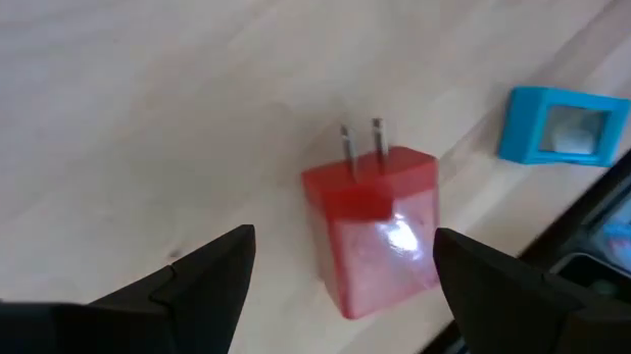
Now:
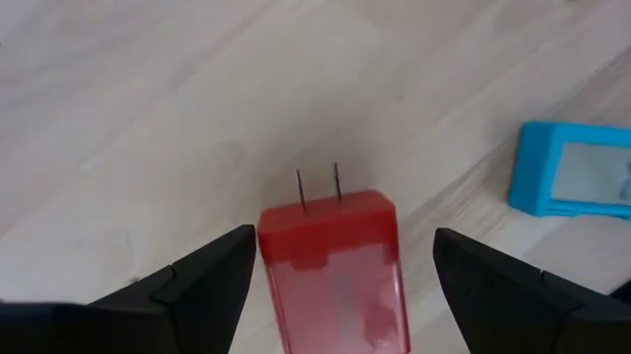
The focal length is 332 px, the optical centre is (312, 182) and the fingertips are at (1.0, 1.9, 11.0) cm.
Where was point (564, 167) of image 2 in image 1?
[547, 124]
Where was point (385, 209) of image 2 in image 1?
[426, 163]
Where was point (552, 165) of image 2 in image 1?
[540, 123]
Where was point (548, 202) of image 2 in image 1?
[535, 152]
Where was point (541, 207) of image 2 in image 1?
[529, 157]
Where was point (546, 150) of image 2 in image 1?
[536, 110]
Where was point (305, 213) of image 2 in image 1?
[349, 171]
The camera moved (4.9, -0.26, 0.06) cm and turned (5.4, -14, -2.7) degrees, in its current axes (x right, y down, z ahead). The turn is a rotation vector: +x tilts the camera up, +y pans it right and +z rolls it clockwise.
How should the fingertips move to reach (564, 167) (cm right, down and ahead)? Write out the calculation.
Same point in image 1: (547, 124)
Lens distortion: small
Without the rotation = (547, 124) rotated by (-5.4, 14, 2.7) degrees = (696, 161)
Disparity in x = 696 − 564 = 132 px
Pixels from centre = 696 − 312 = 384 px
Depth = (focal length × move right − pixels from centre × move ahead) / disparity = (332 × 4.9 − 384 × 0.06) / 132 = (1626.8 − 23.04) / 132 = 1603.76 / 132 = 12.1 cm
Right of the camera = (x − centre x) × depth / focal length = (564 − 312) × 12.1 / 332 = 9.2 cm
Down from the camera = (y − centre y) × depth / focal length = (167 − 182) × 12.1 / 332 = -0.5 cm
Offset = (right, down, depth) − fingertips = (9.2, -0.5, 12.1) − (1.0, 1.9, 11.0) = (8.2, -2.4, 1.1) cm
Between the fingers? no
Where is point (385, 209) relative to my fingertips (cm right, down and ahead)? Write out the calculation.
Same point in image 1: (426, 163)
Lens distortion: small
Without the rotation = (426, 163) rotated by (-5.4, 14, 2.7) degrees = (527, 202)
Disparity in x = 527 − 385 = 142 px
Pixels from centre = 527 − 312 = 215 px
Depth = (focal length × move right − pixels from centre × move ahead) / disparity = (332 × 4.9 − 215 × 0.06) / 142 = (1626.8 − 12.9) / 142 = 1613.9 / 142 = 11.4 cm
Right of the camera = (x − centre x) × depth / focal length = (385 − 312) × 11.4 / 332 = 2.5 cm
Down from the camera = (y − centre y) × depth / focal length = (209 − 182) × 11.4 / 332 = 0.9 cm
Offset = (right, down, depth) − fingertips = (2.5, 0.9, 11.4) − (1.0, 1.9, 11.0) = (1.5, -1.0, 0.4) cm
Between the fingers? maybe
